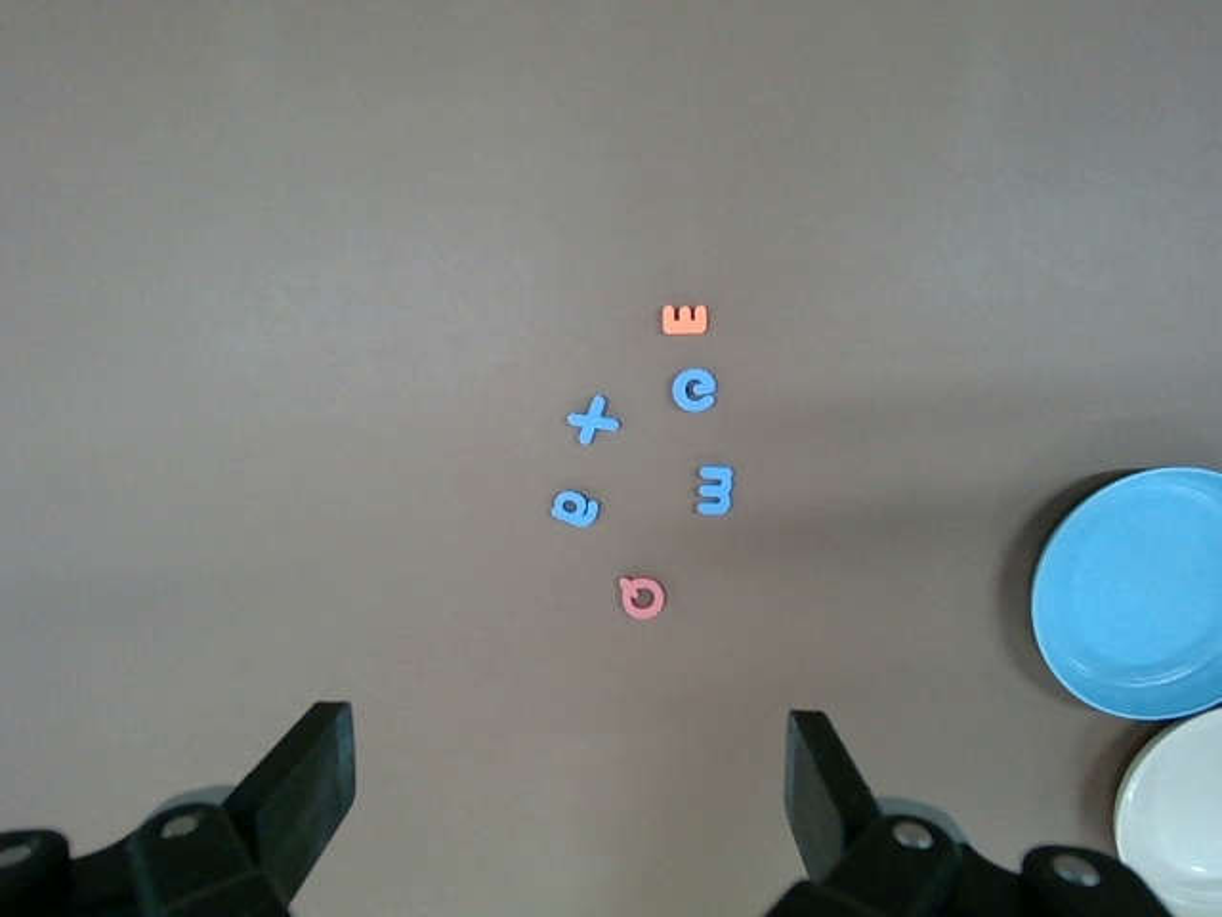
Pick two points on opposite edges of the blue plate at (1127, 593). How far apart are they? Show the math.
True size ≈ 18.6 cm
Edges: (1127, 478), (1127, 717)
Size in pixels = 717 - 478 = 239 px
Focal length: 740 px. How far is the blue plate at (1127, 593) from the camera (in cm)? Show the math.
Distance = focal length × true size / size in pixels = 740 × 18.6 / 239 = 57.6 cm
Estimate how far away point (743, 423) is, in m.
0.562
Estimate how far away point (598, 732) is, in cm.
60.2
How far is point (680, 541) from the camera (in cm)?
57.7
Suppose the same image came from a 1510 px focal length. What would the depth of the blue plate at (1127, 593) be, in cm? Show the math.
Distance = focal length × true size / size in pixels = 1510 × 18.6 / 239 = 117.5 cm
